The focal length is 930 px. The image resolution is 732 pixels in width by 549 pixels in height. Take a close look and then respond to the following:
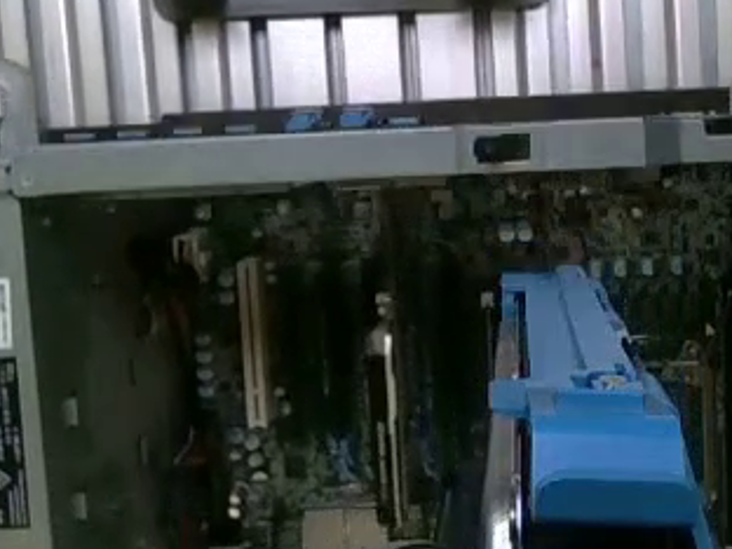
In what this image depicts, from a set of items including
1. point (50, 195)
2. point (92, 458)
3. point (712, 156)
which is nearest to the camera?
point (712, 156)

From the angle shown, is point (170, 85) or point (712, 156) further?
point (170, 85)

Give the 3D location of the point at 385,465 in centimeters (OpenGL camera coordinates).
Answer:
(1.0, -8.7, -43.2)

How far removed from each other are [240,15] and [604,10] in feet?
0.626

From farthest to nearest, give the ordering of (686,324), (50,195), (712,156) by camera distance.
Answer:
(686,324), (50,195), (712,156)

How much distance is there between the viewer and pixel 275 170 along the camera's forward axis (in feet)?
1.090

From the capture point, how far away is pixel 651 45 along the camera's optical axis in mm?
473

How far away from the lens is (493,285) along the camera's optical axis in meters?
0.483

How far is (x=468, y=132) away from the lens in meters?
0.324

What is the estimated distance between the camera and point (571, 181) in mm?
469

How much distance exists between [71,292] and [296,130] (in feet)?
0.383

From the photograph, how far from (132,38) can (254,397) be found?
0.199 m

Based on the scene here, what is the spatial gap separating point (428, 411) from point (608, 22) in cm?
22.7

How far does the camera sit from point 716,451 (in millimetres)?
481

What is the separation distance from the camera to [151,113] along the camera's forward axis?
1.666ft

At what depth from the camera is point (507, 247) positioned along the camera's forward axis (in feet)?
1.573

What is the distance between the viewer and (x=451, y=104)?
0.479m

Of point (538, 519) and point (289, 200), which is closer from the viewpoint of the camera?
point (538, 519)

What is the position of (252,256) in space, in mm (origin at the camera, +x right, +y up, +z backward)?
(-58, 10, -496)

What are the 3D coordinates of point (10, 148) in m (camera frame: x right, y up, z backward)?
(-0.125, 0.045, -0.346)

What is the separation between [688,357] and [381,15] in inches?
9.58

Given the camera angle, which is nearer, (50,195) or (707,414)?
(50,195)

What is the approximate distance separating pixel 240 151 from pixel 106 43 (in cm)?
21.0
